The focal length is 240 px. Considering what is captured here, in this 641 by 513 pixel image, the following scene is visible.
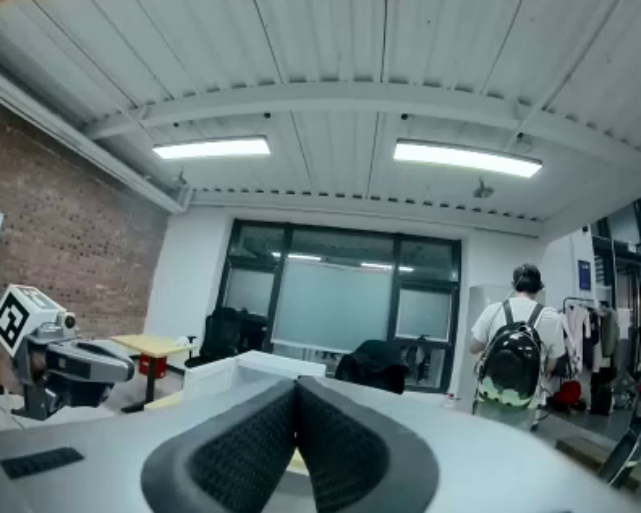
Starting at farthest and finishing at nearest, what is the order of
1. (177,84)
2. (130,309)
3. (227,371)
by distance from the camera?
1. (130,309)
2. (177,84)
3. (227,371)

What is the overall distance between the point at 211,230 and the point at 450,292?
144.09 inches

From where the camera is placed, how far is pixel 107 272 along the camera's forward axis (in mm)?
2639

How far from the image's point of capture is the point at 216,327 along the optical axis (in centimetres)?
305.4

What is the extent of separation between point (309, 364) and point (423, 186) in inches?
95.33

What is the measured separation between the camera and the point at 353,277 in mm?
3549

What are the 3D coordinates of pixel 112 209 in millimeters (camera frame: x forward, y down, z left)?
(2619, -649, 2722)

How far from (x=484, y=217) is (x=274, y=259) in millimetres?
3083

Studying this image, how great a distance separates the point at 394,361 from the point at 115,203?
147.60 inches

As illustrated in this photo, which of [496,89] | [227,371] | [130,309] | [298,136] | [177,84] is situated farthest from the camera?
[130,309]

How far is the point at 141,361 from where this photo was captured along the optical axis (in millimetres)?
2704

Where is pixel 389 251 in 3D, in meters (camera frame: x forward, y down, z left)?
(3.597, -0.074, -1.015)

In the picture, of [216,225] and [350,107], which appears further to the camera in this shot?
[216,225]

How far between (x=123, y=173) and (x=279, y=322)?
286.7cm

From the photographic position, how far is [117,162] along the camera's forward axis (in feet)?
7.456

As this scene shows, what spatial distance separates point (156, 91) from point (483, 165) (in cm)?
276.3

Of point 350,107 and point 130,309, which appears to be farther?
point 130,309

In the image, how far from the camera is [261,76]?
158.3 centimetres

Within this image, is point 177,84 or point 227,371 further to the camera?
point 177,84

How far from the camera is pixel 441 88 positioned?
1468mm

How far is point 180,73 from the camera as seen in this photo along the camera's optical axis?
1521mm

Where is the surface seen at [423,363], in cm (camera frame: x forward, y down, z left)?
(313.7, 146.1, -143.5)

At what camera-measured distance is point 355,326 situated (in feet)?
11.096
